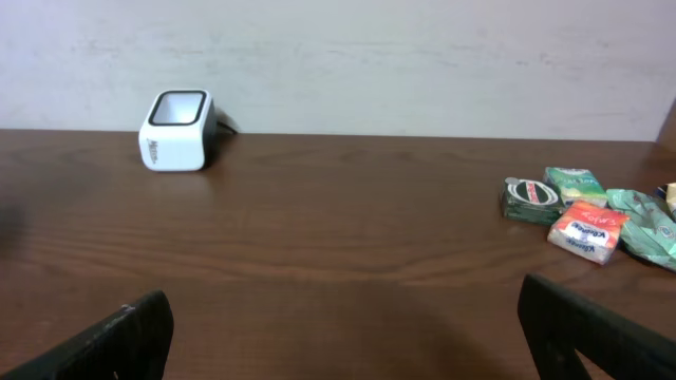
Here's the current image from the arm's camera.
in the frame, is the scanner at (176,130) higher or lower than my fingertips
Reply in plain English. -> In the frame, the scanner at (176,130) appears higher than the fingertips.
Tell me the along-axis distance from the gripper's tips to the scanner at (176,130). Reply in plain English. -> Looking down the gripper's axis, the fingertips are behind the scanner at (176,130) by 383 millimeters.
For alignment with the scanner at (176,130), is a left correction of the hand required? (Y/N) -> Y
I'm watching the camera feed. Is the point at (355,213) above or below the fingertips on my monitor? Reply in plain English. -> The point at (355,213) appears above the fingertips in the image.
